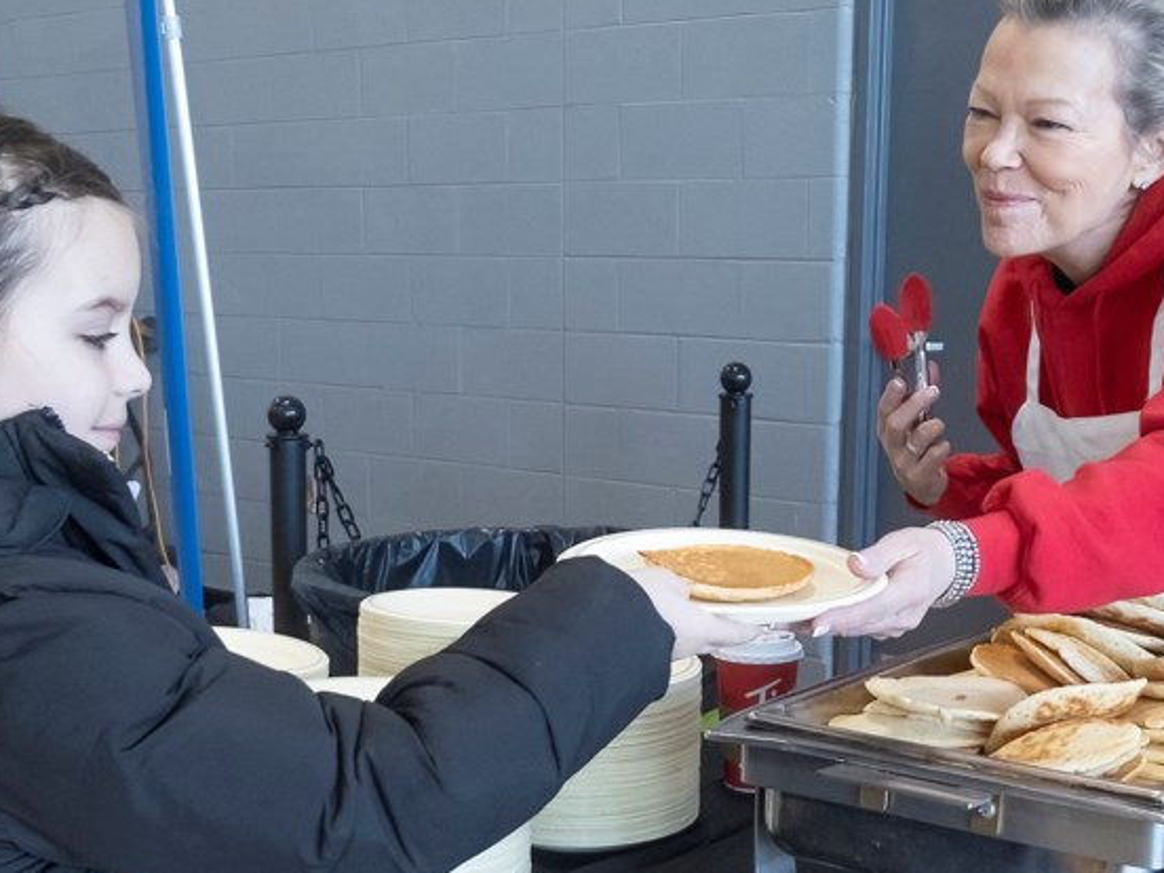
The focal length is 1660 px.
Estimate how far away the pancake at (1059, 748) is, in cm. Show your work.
Endpoints: (992, 751), (1143, 750)
True span ≈ 9.5 cm
Span in pixels = √((1143 - 992)² + (751 - 750)²) = 151 px
Distance from the camera = focal length · true span / span in pixels = 1660 · 9.5 / 151 = 104.4 cm
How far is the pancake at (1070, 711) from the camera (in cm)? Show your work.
Endpoints: (994, 726), (1145, 686)
True span ≈ 10.5 cm
Span in pixels = √((1145 - 994)² + (726 - 686)²) = 156 px
Distance from the camera = focal length · true span / span in pixels = 1660 · 10.5 / 156 = 111.7 cm
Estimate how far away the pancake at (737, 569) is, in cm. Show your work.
Endpoints: (646, 564), (813, 564)
True span ≈ 13.3 cm
Span in pixels = 813 - 646 = 167 px
Distance from the camera = focal length · true span / span in pixels = 1660 · 13.3 / 167 = 132.2 cm
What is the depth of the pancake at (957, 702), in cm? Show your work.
Endpoints: (865, 684), (1028, 695)
True span ≈ 11.6 cm
Span in pixels = √((1028 - 865)² + (695 - 684)²) = 163 px
Distance from the camera = focal length · true span / span in pixels = 1660 · 11.6 / 163 = 118.1 cm
